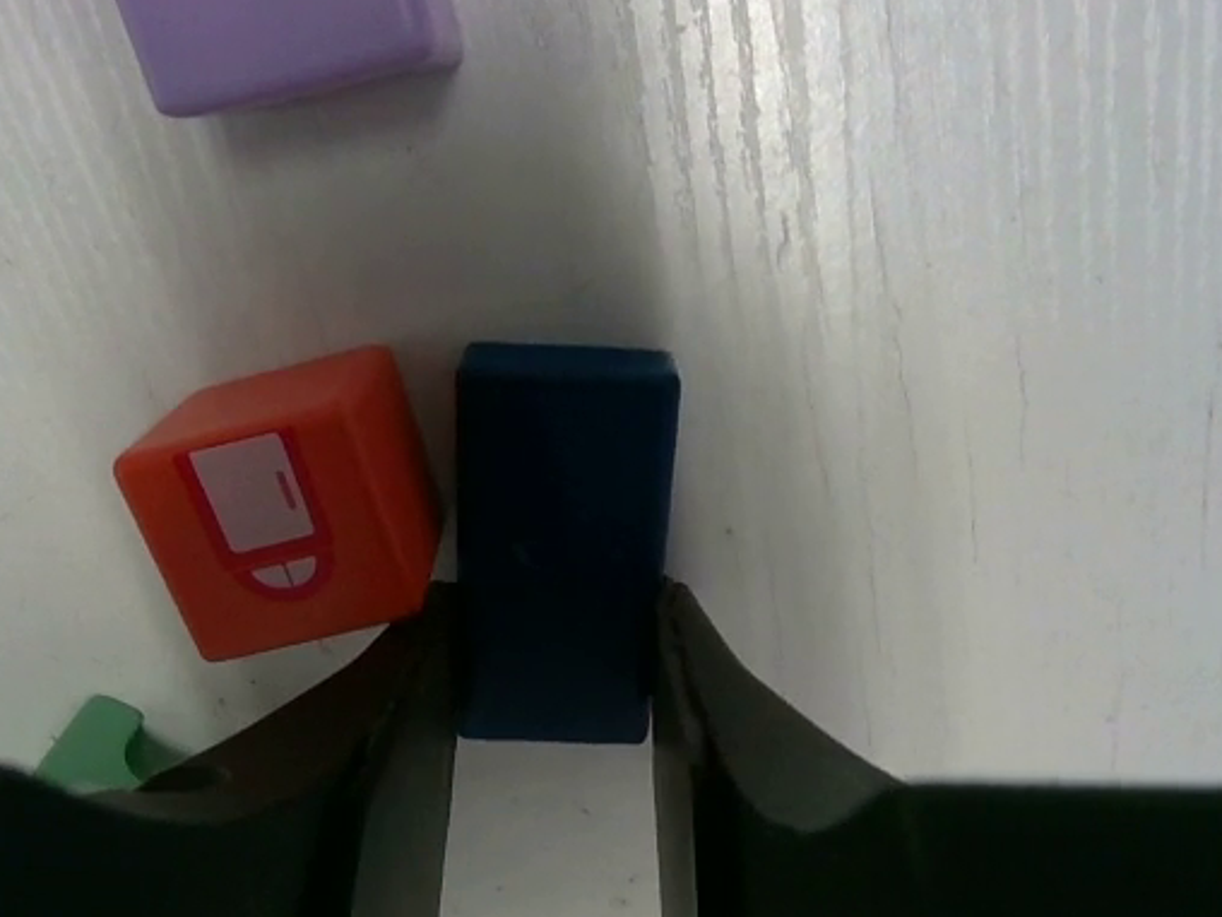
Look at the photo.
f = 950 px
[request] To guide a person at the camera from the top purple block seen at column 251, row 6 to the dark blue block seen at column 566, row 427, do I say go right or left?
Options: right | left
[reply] right
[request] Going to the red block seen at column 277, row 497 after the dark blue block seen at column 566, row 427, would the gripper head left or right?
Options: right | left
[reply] left
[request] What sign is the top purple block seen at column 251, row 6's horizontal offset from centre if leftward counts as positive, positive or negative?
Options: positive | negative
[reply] positive
